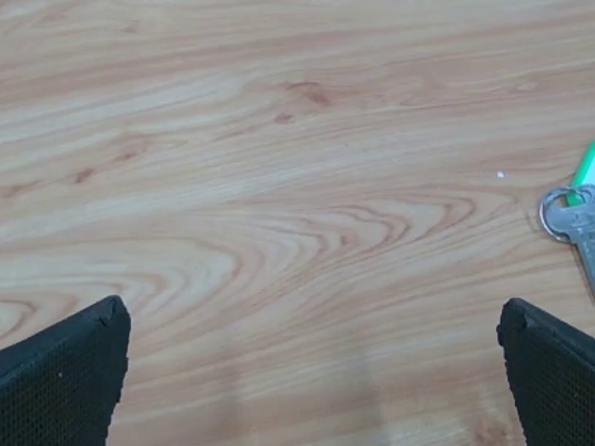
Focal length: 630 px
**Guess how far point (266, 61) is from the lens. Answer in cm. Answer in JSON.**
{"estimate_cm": 32.1}

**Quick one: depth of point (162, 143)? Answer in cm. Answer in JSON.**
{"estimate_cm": 29.8}

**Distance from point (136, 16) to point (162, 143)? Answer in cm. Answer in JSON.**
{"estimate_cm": 9.7}

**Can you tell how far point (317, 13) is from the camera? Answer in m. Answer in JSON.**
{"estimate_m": 0.337}

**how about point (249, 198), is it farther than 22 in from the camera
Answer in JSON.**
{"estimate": false}

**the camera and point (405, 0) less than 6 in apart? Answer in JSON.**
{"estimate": false}

